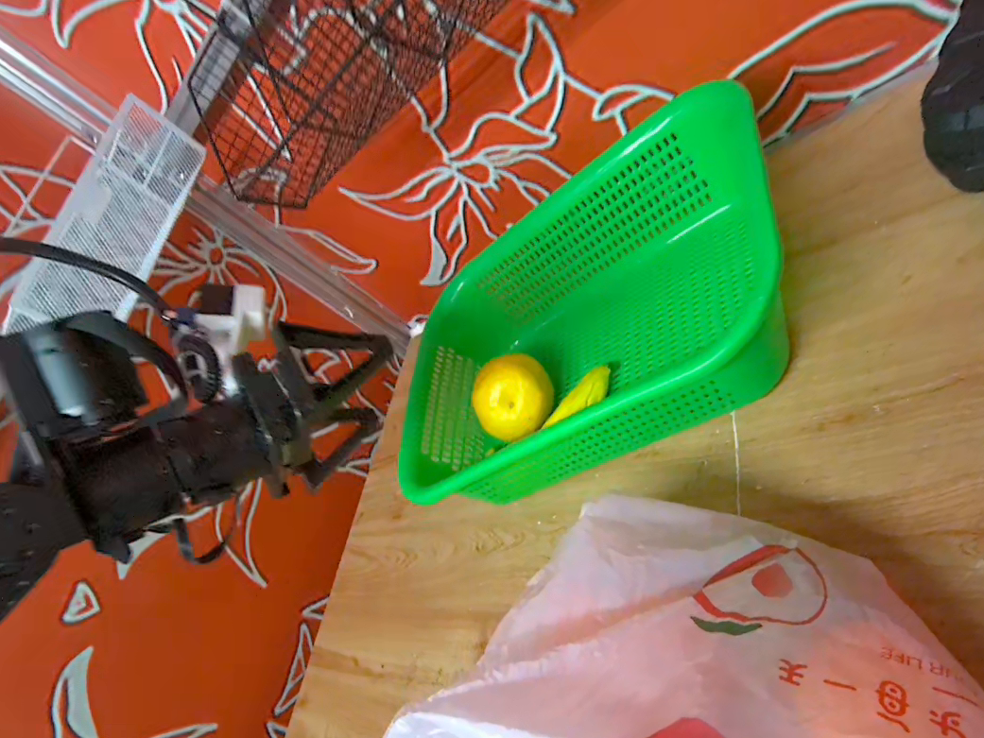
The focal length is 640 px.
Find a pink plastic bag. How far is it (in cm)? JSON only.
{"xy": [684, 613], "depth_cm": 30.4}
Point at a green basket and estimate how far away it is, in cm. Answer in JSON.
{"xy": [633, 275], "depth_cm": 61.4}
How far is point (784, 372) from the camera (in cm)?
45.1
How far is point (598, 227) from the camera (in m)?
0.603
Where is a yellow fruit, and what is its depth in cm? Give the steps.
Pixel: (514, 393)
Opposite edges: (477, 414), (549, 378)
Apparent span = √((549 − 477)² + (414 − 378)²) = 80 px
Real span ≈ 7.3 cm
Distance from the camera = focal length × real span / apparent span = 640 × 7.3 / 80 = 58.4 cm
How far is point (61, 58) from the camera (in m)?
0.706
